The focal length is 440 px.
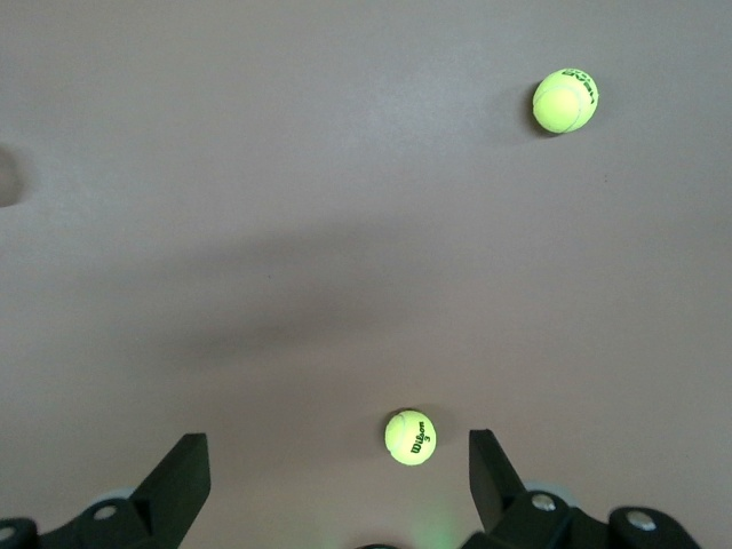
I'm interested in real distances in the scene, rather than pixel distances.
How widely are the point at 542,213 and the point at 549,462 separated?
1.189 feet

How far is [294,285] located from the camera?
0.571 m

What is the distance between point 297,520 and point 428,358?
0.322 metres

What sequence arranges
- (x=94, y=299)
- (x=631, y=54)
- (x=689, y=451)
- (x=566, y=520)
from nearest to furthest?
(x=566, y=520), (x=631, y=54), (x=94, y=299), (x=689, y=451)

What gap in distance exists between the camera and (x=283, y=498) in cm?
64.8

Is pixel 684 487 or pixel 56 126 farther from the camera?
pixel 684 487

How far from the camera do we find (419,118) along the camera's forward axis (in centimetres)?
52.3

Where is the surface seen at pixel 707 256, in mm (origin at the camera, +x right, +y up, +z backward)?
(437, 25, -566)

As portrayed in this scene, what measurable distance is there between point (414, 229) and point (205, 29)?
333 millimetres

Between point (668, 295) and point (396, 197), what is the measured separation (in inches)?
15.08

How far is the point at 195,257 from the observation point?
561 millimetres

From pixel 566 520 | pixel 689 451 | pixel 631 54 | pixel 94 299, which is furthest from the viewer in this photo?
pixel 689 451

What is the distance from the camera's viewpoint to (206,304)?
57.6cm

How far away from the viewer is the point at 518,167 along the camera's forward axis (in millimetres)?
538

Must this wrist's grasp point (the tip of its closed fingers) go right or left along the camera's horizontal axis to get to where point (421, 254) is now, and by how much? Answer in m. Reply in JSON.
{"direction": "right", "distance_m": 0.077}

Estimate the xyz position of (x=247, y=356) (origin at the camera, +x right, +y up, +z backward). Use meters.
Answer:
(-0.163, -0.107, -0.594)

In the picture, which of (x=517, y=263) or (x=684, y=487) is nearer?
(x=517, y=263)

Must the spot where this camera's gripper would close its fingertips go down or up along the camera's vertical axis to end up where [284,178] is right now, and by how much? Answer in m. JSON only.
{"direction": "up", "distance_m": 0.178}

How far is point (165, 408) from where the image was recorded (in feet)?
2.004

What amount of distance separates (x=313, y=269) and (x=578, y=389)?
39.9 centimetres

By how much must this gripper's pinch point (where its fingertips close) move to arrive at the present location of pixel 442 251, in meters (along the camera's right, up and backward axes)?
(0.104, 0.092, -0.398)

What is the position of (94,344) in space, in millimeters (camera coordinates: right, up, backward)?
(-367, -92, -587)

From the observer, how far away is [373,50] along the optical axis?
1.655 feet

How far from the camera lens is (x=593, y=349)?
59.6cm

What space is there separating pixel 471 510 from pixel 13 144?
782mm

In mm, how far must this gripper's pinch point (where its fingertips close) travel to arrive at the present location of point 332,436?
491

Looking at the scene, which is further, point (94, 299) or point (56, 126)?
point (94, 299)
